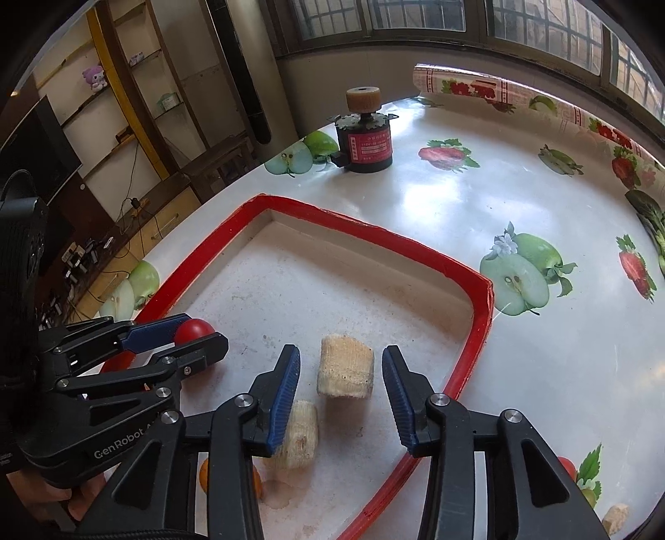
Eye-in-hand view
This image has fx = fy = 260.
Hey, which is nearer the camera, the fruit-print tablecloth at 519,199 or the red tomato at 195,328?
A) the fruit-print tablecloth B) the red tomato
B
Depth reading at point 306,337?
A) 75 millimeters B) 159 millimeters C) 35 millimeters
B
What's the 3D distance point 446,424 to the red tomato at 195,328?
A) 257 millimeters B) 89 millimeters C) 52 millimeters D) 151 millimeters
D
